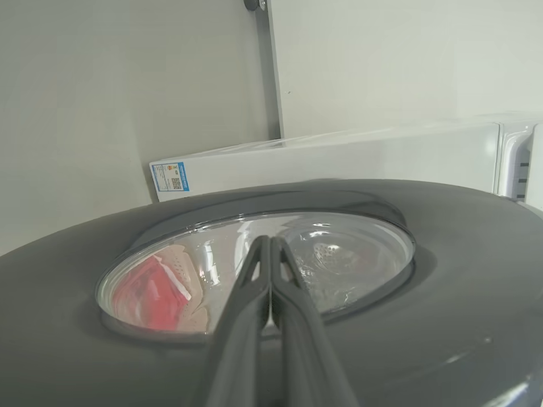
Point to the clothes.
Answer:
(149, 294)

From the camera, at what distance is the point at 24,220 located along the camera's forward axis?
0.445 metres

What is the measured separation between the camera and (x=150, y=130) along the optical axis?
65.8 cm

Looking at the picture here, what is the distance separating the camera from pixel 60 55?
484 mm

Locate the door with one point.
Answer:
[480,272]

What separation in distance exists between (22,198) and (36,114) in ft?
0.460

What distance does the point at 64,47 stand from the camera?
1.607 feet

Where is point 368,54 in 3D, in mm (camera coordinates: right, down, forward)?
(298, -458, 854)

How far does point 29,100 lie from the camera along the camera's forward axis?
17.42 inches

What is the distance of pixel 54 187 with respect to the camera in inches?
19.01

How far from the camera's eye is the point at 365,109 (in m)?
0.903

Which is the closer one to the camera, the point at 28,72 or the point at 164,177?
the point at 28,72

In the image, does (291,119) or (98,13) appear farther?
(291,119)

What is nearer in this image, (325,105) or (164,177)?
(164,177)

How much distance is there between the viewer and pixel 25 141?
44.1cm

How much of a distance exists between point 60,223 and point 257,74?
0.799 meters

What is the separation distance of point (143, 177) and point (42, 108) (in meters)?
0.232

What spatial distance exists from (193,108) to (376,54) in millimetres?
568

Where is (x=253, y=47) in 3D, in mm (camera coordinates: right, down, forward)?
(-59, -547, 989)
